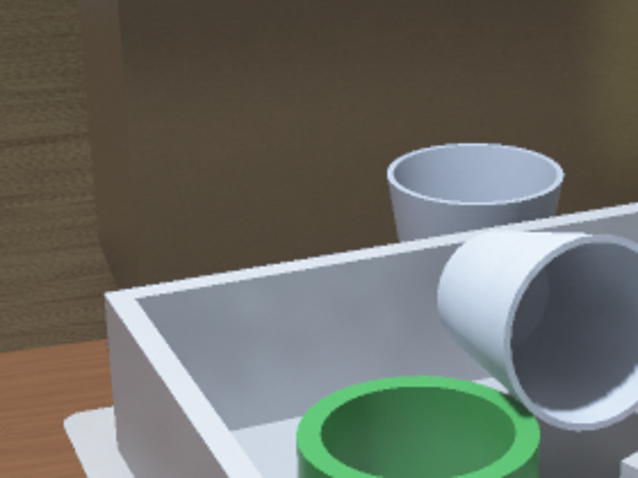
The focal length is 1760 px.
Q1. Which is farther out, the spot at (306, 44) or the spot at (338, 465)?
A. the spot at (306, 44)
B. the spot at (338, 465)
A1. A

Q2. Range to the spot at (427, 417)?
A. 720mm
B. 410mm
A2. A

Q3. Which one is less deep in the scene, the spot at (618, 406) or the spot at (131, 119)?
A. the spot at (618, 406)
B. the spot at (131, 119)
A3. A

Q4. What distance is the cup at (563, 322) from the camera at?
A. 500mm
B. 762mm
A4. B

Q5. depth from camera for the spot at (440, 297)
A. 754mm
B. 352mm
C. 76mm
D. 164mm
A5. A

